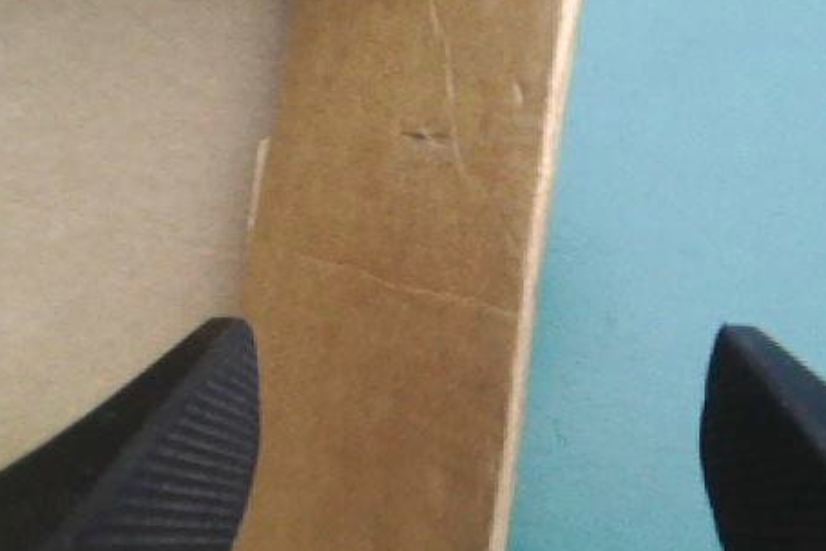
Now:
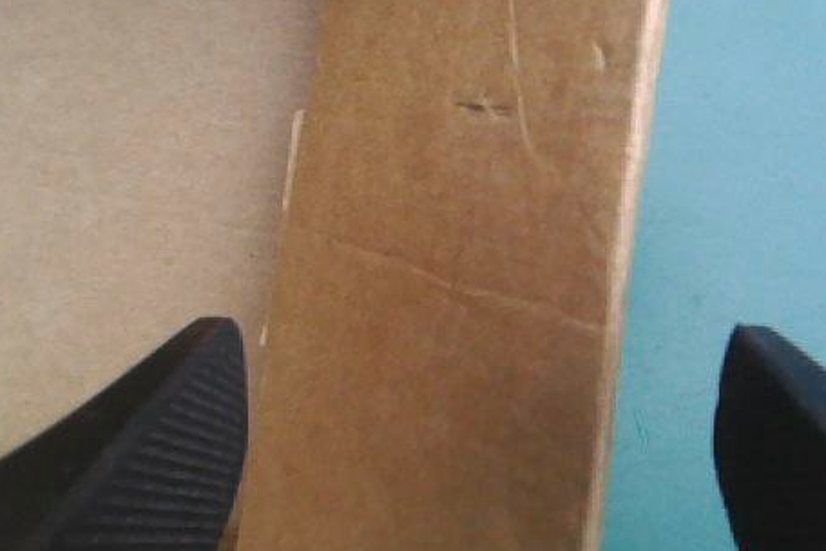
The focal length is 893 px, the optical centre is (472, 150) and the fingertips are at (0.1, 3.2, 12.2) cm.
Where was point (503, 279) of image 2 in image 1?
[438, 278]
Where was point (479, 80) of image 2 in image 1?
[420, 113]
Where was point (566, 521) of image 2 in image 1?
[485, 471]
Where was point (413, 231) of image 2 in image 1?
[364, 241]
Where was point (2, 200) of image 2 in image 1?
out of view
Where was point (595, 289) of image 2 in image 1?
[511, 282]
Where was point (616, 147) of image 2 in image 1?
[530, 167]
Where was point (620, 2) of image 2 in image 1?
[534, 49]
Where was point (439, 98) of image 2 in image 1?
[386, 128]
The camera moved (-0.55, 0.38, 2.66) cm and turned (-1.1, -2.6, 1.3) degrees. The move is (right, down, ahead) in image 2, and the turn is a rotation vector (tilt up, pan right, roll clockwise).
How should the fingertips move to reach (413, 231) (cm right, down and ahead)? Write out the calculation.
Same point in image 1: (364, 241)
Lens distortion: small
Corrected for the turn = (364, 241) rotated by (1.1, 2.6, -1.3) degrees = (407, 225)
Shift in x = 407 - 413 = -6 px, too small to triangulate
Depth ~ 17.1 cm
Right of the camera = (x - centre x) * depth / focal length = (413 - 472) * 17.1 / 893 = -1.1 cm
Down from the camera = (y - centre y) * depth / focal length = (231 - 150) * 17.1 / 893 = 1.6 cm
From the fingertips = (right, down, depth) - fingertips = (-1.1, 1.6, 17.1) - (0.1, 3.2, 12.2) = (-1.2, -1.6, 4.9) cm
Between the fingers? no
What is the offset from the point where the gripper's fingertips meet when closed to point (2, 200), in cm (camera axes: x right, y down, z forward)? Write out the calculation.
Same point in image 1: out of view, so can't triangulate
Depth ~ 24.1 cm
Right of the camera ~ -12.5 cm
Down from the camera ~ 1.3 cm
From the fingertips = (right, down, depth) - fingertips = (-12.5, 1.3, 24.1) - (0.1, 3.2, 12.2) = (-12.6, -1.9, 11.9) cm
Between the fingers? no
